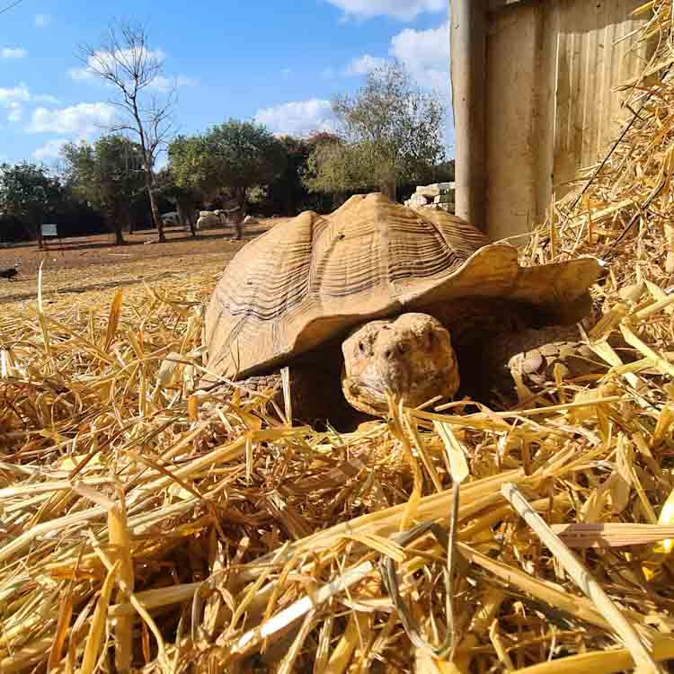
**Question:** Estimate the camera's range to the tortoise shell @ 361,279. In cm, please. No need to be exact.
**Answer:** 78

